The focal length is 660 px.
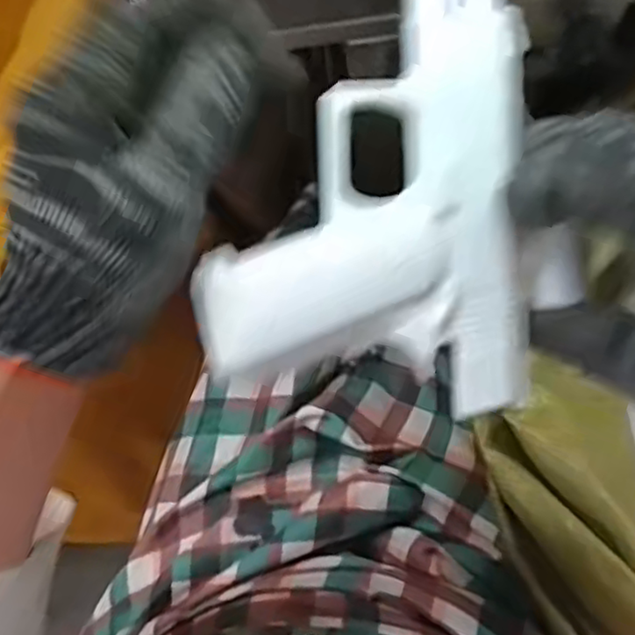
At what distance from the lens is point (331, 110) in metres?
0.22

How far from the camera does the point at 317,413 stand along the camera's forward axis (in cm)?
46.7

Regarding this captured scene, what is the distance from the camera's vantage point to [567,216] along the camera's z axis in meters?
0.20

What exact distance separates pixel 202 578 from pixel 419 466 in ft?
0.52

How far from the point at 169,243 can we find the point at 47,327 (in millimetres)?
44

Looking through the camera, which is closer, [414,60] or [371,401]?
[414,60]

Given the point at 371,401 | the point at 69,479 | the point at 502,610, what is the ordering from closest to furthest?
the point at 502,610 → the point at 371,401 → the point at 69,479

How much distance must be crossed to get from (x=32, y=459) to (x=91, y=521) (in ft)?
2.28

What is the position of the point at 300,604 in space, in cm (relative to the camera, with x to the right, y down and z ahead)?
(-0.8, 16.3, 38.5)

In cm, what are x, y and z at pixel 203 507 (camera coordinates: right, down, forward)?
(-7.8, 13.2, 47.8)

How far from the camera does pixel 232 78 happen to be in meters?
0.22

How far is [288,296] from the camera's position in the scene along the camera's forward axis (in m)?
0.22

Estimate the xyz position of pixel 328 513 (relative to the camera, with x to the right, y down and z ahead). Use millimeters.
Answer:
(9, 130, 446)

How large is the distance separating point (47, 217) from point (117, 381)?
68.7 centimetres

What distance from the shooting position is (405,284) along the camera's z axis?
21.0cm

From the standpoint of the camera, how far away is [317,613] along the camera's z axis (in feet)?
1.24

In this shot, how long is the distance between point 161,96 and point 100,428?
0.72 metres

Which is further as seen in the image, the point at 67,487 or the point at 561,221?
the point at 67,487

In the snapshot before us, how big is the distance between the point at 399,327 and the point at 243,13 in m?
0.13

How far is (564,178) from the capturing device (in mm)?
201

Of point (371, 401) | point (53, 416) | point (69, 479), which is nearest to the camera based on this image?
point (53, 416)

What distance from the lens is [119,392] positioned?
866mm

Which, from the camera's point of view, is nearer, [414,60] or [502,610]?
[414,60]
